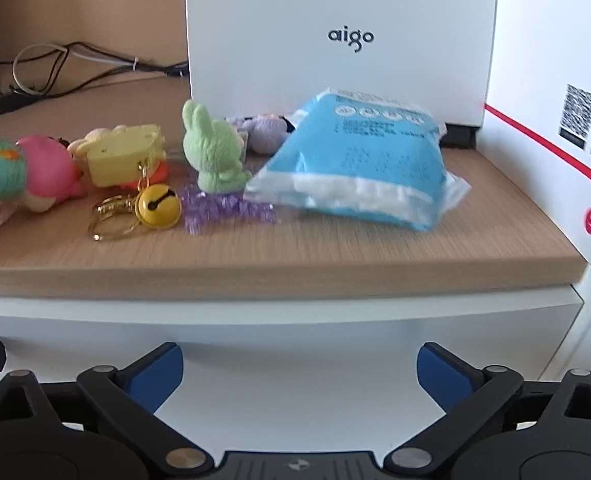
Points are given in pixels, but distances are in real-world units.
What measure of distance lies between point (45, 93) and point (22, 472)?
786 millimetres

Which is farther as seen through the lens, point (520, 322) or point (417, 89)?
point (417, 89)

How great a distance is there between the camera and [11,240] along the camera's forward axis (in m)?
0.158

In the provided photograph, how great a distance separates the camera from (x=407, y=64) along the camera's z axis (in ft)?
0.753

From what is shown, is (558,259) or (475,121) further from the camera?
(475,121)

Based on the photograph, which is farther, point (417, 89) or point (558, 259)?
point (417, 89)

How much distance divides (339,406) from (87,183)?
17.8 centimetres

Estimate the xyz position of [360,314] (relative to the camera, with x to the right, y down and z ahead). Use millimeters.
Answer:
(25, 28, 141)

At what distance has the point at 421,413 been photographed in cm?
15.1

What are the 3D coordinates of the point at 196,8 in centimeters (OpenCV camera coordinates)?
(-6.2, -14.5, 20.1)

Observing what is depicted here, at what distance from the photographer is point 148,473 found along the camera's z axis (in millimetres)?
55

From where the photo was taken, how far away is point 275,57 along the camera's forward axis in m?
0.226

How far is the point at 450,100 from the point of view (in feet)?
0.795

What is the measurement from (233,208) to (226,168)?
0.062ft

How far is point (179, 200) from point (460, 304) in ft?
0.426

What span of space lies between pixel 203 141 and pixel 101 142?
7.9 centimetres

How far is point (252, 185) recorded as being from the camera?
14.6 centimetres

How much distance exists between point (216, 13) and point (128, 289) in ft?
0.571

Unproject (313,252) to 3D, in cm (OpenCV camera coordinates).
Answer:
(0.7, 0.5, 14.9)

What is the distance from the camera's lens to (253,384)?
0.450 ft

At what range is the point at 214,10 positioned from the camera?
8.00 inches
